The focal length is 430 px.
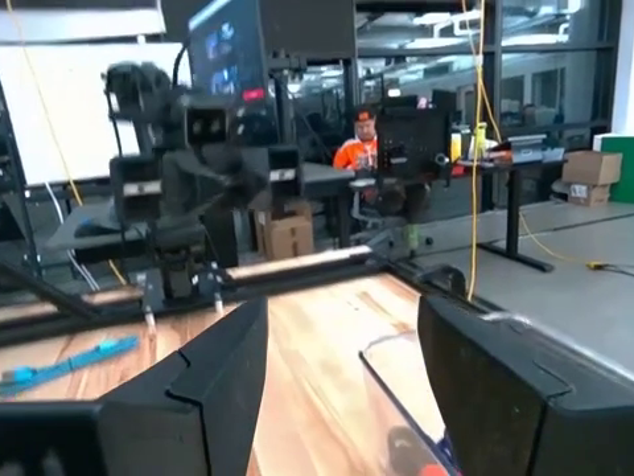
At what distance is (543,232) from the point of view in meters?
3.86

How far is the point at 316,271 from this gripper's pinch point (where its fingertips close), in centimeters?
70.7

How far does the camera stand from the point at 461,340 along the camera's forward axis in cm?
8.2

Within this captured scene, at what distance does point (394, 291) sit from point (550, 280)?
2496mm

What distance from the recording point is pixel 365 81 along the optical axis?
3746mm

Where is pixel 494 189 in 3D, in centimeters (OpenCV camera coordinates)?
(170.0, -46.2, 410.7)

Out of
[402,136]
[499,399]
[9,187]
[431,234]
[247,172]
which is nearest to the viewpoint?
[499,399]

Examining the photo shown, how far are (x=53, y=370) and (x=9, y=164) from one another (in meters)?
3.19

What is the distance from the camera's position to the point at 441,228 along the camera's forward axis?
3.89 m

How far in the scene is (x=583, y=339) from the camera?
211.3cm

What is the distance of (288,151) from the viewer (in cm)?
46.4

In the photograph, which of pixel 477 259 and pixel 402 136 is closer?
pixel 402 136

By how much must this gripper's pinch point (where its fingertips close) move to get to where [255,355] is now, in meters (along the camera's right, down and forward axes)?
(-0.021, 0.005, -0.024)

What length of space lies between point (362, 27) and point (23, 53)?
8.562ft

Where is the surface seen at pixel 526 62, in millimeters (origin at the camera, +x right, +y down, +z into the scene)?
(2147, -1797, 4383)

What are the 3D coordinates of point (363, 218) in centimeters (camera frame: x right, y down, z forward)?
(35.0, -14.4, 320.9)

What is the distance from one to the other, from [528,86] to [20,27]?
14.734ft

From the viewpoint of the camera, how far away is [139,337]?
0.62 m

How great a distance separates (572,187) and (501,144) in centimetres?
227.0

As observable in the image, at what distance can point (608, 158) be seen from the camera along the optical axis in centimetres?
425.3

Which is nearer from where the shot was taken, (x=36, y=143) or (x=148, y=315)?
(x=148, y=315)

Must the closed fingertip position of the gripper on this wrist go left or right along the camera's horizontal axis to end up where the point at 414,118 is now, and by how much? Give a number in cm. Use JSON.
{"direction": "right", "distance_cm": 53.1}

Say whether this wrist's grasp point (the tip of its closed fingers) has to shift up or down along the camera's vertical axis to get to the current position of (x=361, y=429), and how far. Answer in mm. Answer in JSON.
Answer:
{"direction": "down", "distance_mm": 166}

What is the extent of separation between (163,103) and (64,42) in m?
2.76

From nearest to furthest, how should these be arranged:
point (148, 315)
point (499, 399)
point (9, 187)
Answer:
point (499, 399)
point (148, 315)
point (9, 187)

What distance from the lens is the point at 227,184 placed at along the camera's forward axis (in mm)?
404

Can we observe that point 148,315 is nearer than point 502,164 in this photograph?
Yes
